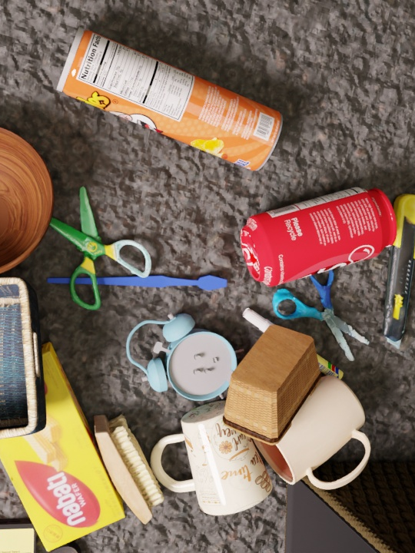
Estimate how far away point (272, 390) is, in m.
0.677
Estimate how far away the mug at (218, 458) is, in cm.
75.3
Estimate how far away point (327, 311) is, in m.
0.759
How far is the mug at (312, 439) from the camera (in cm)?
74.0
